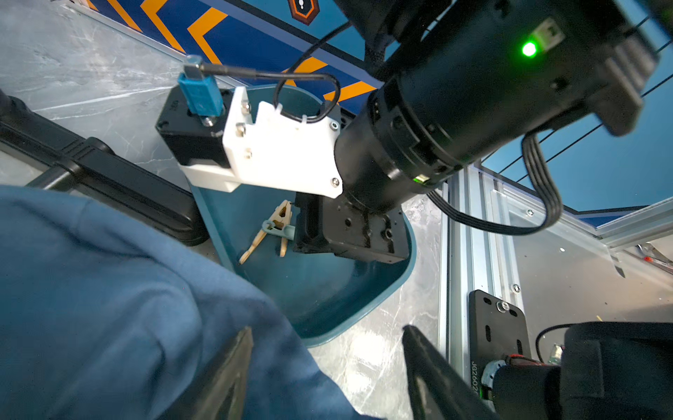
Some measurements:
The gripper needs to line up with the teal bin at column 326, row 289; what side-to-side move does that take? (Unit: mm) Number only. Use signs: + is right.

-4

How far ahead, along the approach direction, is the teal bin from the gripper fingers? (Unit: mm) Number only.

119

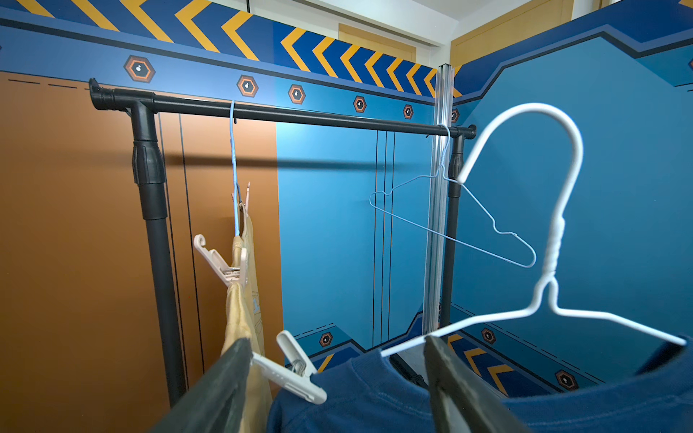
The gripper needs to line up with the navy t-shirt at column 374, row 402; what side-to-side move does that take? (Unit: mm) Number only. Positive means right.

25

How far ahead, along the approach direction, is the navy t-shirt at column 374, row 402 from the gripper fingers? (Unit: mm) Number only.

38

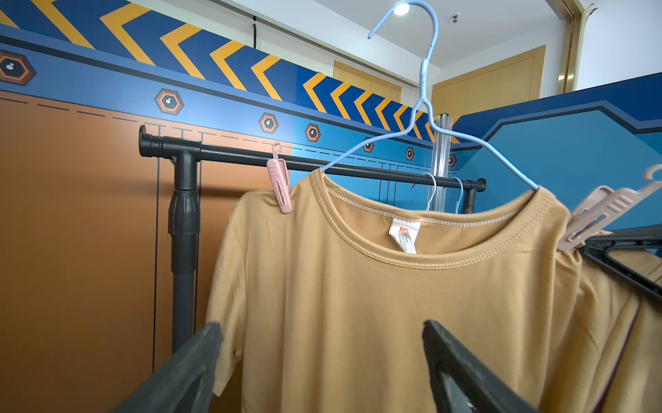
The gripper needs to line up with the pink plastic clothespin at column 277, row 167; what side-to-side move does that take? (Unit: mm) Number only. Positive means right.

-53

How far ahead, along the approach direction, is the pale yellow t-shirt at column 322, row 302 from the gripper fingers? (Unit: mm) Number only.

119

